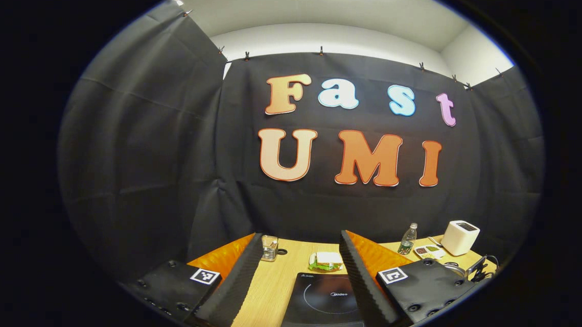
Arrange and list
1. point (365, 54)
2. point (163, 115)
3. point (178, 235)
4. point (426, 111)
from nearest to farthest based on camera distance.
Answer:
1. point (163, 115)
2. point (178, 235)
3. point (426, 111)
4. point (365, 54)

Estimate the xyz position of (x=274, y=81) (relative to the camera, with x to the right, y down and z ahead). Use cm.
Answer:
(-10.2, -54.3, 84.5)

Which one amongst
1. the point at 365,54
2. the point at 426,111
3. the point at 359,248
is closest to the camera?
the point at 359,248

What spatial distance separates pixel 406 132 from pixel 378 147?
0.694 ft

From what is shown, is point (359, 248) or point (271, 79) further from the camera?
point (271, 79)

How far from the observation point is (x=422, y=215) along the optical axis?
677 millimetres

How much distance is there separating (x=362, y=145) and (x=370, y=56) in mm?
699

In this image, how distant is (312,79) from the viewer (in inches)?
31.80

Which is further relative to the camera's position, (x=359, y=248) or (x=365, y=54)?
(x=365, y=54)

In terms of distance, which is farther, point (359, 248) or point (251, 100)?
point (251, 100)

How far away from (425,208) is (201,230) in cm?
123.0

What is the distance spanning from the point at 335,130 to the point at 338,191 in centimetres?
34.1

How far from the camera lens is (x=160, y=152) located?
0.471 meters

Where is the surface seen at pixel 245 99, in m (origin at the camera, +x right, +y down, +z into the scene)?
(-0.276, -0.427, 0.874)

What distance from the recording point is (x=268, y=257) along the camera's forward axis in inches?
21.20

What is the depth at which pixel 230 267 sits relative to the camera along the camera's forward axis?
0.083m

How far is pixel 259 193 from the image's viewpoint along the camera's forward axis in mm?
857

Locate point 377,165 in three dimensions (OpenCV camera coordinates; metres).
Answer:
(0.430, 0.012, 0.734)

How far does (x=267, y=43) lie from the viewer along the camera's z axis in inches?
33.21

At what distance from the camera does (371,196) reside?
0.738 metres

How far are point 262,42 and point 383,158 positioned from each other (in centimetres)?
117.1

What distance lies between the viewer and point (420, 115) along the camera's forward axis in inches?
27.09

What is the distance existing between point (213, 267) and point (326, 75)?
99.9cm
